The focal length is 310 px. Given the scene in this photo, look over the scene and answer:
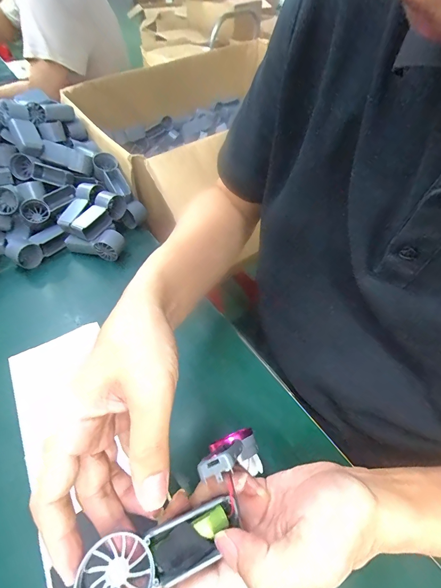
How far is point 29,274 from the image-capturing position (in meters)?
0.470

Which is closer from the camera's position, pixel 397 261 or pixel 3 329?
pixel 397 261

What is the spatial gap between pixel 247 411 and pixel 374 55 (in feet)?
1.063

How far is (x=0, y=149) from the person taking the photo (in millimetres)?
501

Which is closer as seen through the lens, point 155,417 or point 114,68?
point 155,417

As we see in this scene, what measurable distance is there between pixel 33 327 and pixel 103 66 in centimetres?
75.0

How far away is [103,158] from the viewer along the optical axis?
0.530m

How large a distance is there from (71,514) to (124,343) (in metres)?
0.099

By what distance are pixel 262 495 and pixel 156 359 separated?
0.124 metres

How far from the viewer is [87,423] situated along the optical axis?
17.6 cm

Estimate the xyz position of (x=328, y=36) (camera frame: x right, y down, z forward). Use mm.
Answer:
(74, -176, 209)

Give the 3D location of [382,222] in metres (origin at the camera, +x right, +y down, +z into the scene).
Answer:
(0.118, -0.052, 0.223)

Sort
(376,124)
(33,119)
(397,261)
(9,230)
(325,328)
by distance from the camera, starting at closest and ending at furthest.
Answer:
(376,124), (397,261), (325,328), (9,230), (33,119)

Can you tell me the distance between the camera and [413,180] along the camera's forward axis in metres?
0.191

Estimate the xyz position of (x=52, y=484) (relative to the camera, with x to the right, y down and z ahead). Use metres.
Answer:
(-0.091, 0.104, 0.167)

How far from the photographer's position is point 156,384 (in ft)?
0.594

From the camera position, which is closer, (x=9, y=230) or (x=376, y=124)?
(x=376, y=124)

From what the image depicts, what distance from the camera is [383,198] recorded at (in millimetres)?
215

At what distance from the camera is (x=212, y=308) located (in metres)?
0.402

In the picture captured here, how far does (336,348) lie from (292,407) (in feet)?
0.293

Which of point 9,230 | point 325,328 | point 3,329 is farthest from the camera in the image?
point 9,230

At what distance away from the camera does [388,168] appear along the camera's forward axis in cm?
20.3

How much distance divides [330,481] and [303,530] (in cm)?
3.4
